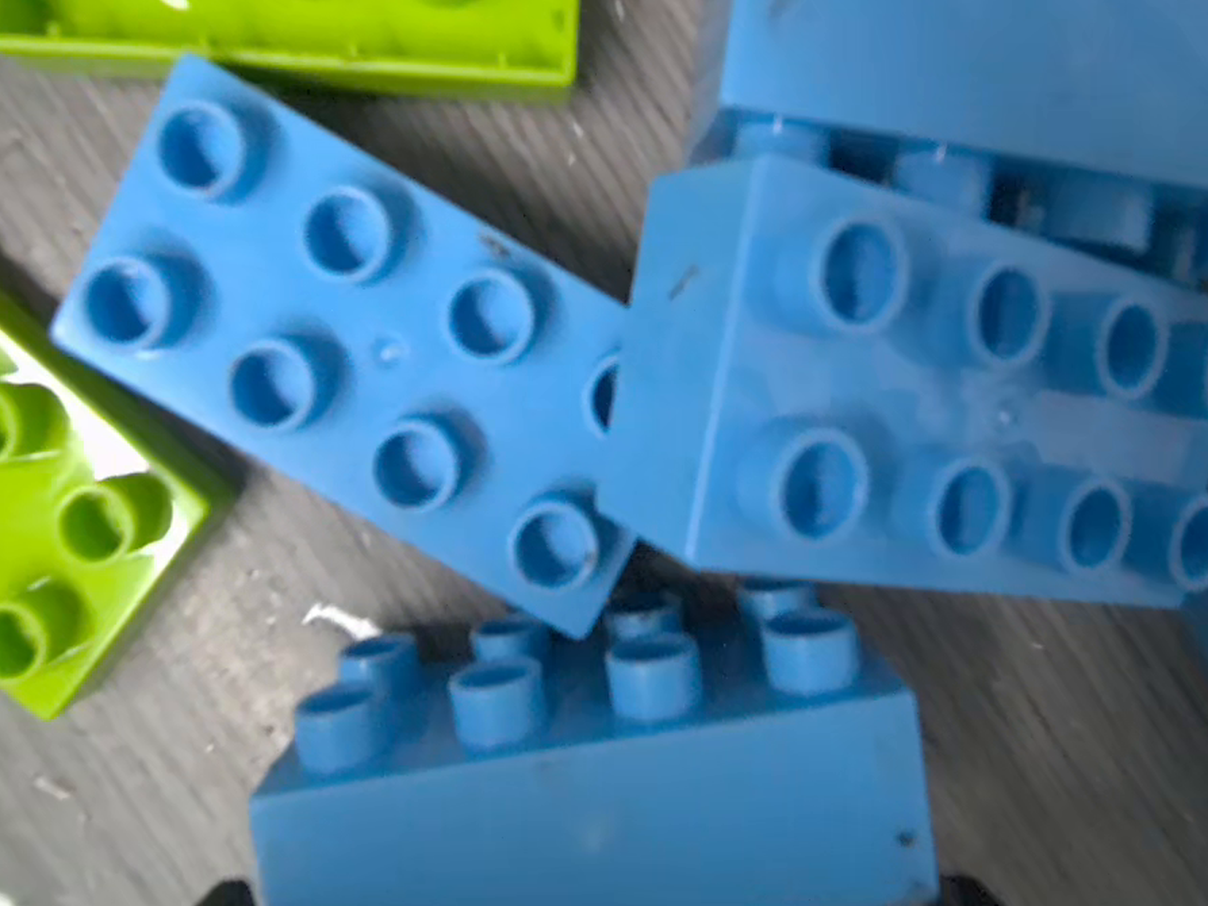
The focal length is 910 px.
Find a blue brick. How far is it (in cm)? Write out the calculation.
Location: (597, 821)
Edge pixels: (252, 829), (920, 728)
Apparent size = √((920 - 252)² + (829 - 728)²) = 676 px
True size ≈ 6.3 cm
Distance from the camera = focal length × true size / apparent size = 910 × 6.3 / 676 = 8.5 cm
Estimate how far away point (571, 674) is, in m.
0.099
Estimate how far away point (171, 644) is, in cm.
11.5
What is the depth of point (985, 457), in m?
0.077
